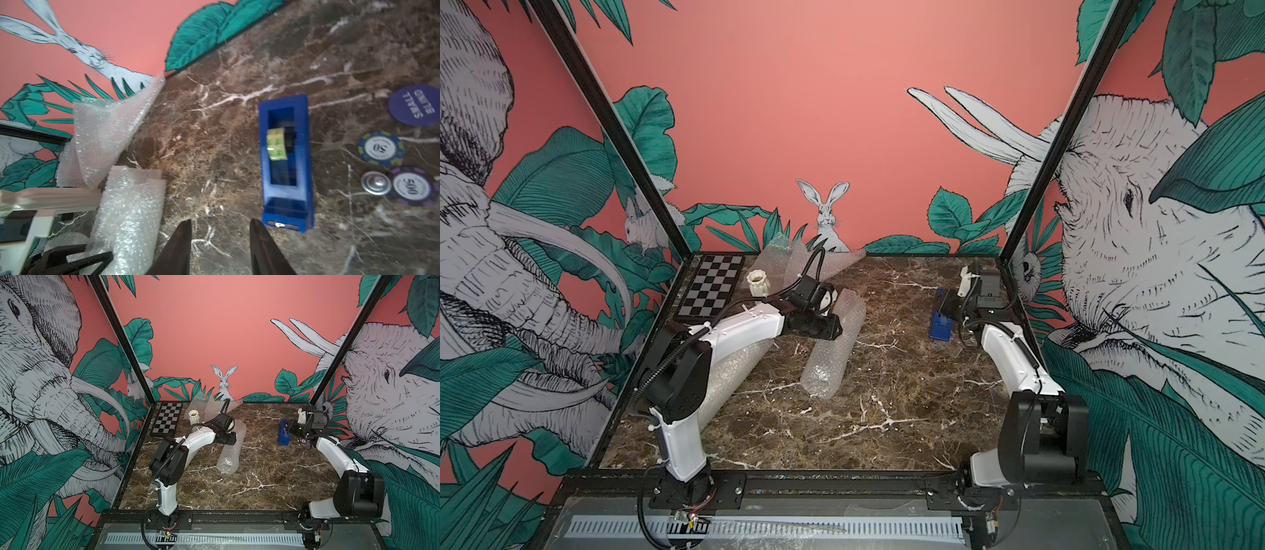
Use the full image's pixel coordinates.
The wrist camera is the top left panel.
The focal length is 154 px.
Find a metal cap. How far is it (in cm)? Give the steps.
Position in the image: (375, 183)
Opposite edges: (373, 194), (379, 172)
Apparent span = √((379 − 373)² + (194 − 172)²) = 23 px
True span ≈ 2.5 cm
Distance = focal length × true span ÷ apparent span = 154 × 2.5 ÷ 23 = 16.7 cm
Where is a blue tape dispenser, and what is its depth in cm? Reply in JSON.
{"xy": [287, 161], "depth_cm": 18.3}
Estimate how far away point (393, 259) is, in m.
0.165
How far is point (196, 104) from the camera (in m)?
0.355
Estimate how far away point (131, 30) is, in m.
0.348
